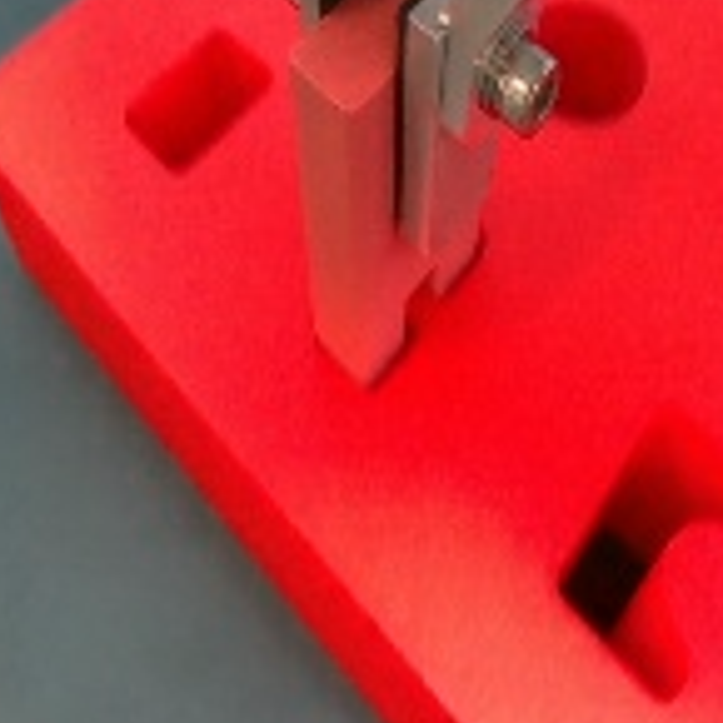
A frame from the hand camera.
What depth would a depth sensor at the camera report for the point at x=236, y=42? No need to be exact. Don't use digits. Answer: two hundred nine millimetres
Is the point at x=406, y=177 nearer the camera than the point at x=615, y=541, or is it the reverse? Answer: the point at x=406, y=177
What's the z-distance of the point at x=162, y=471 from the camera? No need to be exact. Don't use digits. Answer: two hundred eleven millimetres
What is the distance between the camera and the point at x=37, y=610? No need to be exact. Don't use digits. Answer: one hundred ninety-six millimetres
So how far away from us is the point at x=281, y=331 in this picture? No need to be exact. Don't use digits. Answer: one hundred seventy-one millimetres
